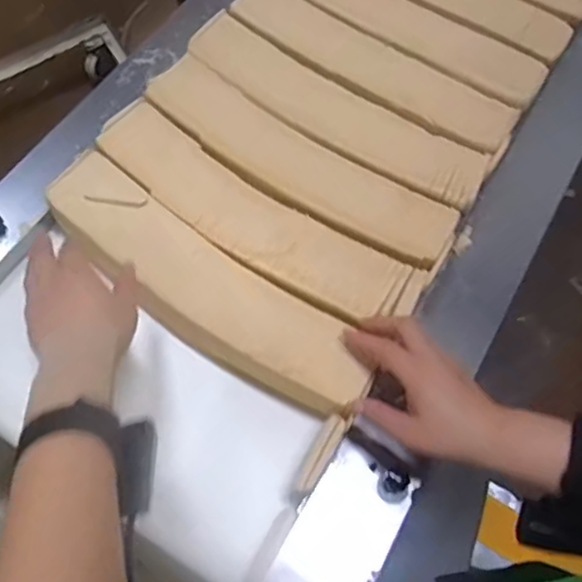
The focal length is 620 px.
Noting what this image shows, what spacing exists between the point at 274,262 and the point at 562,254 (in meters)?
1.369

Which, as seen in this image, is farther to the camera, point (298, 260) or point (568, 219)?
point (568, 219)

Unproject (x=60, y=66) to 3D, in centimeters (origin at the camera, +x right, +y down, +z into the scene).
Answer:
(-67.7, -65.7, 182.6)

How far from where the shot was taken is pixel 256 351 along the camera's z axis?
0.565m

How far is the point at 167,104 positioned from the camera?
67.9 centimetres

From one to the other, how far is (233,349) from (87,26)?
5.029 ft

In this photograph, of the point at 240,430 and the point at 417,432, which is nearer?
the point at 417,432

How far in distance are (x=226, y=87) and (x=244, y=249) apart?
206 mm

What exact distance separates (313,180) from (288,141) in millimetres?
54

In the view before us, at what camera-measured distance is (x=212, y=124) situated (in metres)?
0.669

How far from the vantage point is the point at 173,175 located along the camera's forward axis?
0.630 meters

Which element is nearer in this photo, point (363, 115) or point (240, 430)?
point (240, 430)

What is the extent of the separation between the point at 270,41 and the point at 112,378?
0.474 m

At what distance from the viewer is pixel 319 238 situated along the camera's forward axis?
0.614m

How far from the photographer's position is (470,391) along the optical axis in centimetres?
50.9

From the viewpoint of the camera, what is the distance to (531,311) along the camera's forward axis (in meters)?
1.701

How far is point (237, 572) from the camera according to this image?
550 millimetres

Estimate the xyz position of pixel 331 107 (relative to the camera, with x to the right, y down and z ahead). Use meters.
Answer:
(0.045, -0.204, 0.690)

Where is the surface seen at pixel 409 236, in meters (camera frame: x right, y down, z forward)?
(0.119, -0.055, 0.630)

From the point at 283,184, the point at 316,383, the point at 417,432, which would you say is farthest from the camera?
the point at 283,184

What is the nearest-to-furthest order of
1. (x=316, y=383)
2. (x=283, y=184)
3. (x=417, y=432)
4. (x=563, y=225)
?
(x=417, y=432) < (x=316, y=383) < (x=283, y=184) < (x=563, y=225)

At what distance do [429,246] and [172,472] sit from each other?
1.094 ft

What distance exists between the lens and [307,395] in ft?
1.855
